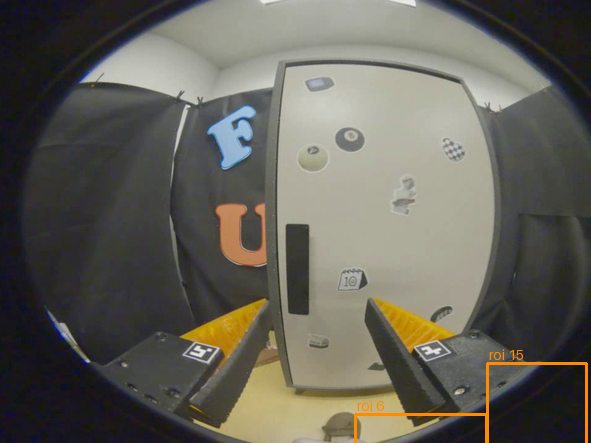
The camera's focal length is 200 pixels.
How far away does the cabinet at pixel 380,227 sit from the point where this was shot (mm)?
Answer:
259 millimeters
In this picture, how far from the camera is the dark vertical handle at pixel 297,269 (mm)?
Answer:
290 millimeters
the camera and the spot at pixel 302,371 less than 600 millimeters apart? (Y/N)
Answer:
Y
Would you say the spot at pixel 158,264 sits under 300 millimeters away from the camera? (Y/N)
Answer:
N
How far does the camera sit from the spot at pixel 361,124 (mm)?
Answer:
255 millimeters
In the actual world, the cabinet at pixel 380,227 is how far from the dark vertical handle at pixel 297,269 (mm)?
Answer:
140 millimeters
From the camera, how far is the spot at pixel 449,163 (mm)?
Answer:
224 millimeters
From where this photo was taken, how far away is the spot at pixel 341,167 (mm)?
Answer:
267 millimeters
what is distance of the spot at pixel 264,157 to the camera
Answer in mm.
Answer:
846 millimeters
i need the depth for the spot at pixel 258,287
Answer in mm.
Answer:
783 millimeters
